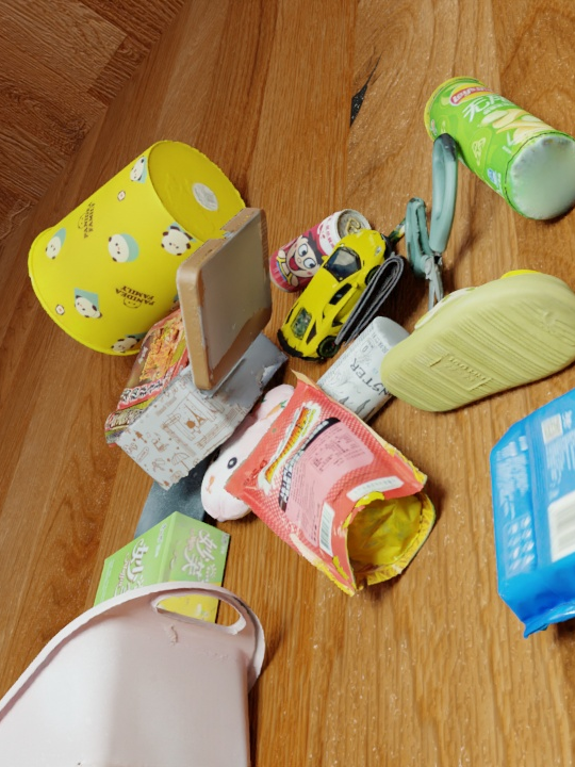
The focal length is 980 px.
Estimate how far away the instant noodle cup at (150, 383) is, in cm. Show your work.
Edges: (180, 310), (109, 444)
Physical span across the line of sight ≈ 19.4 cm
Span in the image = √((180 − 109)² + (444 − 310)²) = 152 px
Distance = focal length × physical span ÷ span in the image = 980 × 19.4 ÷ 152 = 125.1 cm
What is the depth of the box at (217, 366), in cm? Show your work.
Edges: (262, 209), (162, 486)
Physical span across the line of sight ≈ 30.4 cm
Span in the image = √((262 − 162)² + (486 − 209)²) = 294 px
Distance = focal length × physical span ÷ span in the image = 980 × 30.4 ÷ 294 = 101.3 cm
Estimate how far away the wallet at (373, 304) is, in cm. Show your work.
Edges: (400, 255), (340, 345)
Physical span across the line of sight ≈ 10.1 cm
Span in the image = √((400 − 340)² + (345 − 255)²) = 108 px
Distance = focal length × physical span ÷ span in the image = 980 × 10.1 ÷ 108 = 91.6 cm
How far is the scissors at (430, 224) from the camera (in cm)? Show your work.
Edges: (452, 137), (430, 307)
Physical span across the line of sight ≈ 15.3 cm
Span in the image = √((452 − 430)² + (307 − 137)²) = 171 px
Distance = focal length × physical span ÷ span in the image = 980 × 15.3 ÷ 171 = 87.7 cm
